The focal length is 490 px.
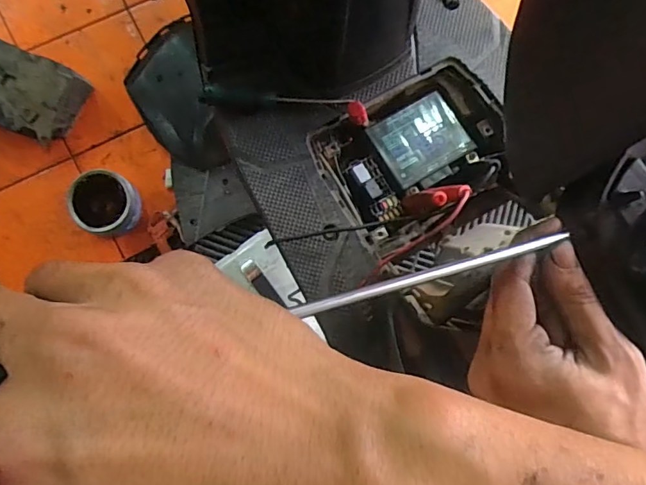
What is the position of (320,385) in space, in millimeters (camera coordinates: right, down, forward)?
(-1, 38, 129)

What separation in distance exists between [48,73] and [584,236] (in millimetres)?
840

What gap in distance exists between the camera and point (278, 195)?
56.7 cm

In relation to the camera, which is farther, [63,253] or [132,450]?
[63,253]

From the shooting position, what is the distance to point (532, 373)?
0.764ft

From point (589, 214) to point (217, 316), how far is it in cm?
22.9

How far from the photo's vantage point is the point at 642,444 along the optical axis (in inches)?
8.80

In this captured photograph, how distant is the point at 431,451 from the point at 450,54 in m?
0.593

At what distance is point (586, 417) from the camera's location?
0.226 metres

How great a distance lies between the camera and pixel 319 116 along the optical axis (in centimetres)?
58.1

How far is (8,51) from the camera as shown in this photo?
0.777m

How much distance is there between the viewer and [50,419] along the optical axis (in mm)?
102

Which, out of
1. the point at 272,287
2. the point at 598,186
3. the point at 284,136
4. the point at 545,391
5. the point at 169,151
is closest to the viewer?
the point at 545,391

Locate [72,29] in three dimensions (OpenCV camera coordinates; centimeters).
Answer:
(-43.8, -37.1, 83.3)

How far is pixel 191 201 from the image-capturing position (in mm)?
829

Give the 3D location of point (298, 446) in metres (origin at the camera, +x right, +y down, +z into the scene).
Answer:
(-0.006, 0.049, 0.118)

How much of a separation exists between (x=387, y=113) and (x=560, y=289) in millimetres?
407

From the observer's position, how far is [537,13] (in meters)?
0.257

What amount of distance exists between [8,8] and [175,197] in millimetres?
448

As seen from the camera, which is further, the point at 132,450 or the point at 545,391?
the point at 545,391

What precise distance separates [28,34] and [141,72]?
0.654 ft

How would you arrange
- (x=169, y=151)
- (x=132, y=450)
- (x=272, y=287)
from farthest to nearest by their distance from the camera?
(x=169, y=151) > (x=272, y=287) > (x=132, y=450)

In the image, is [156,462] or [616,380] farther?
[616,380]
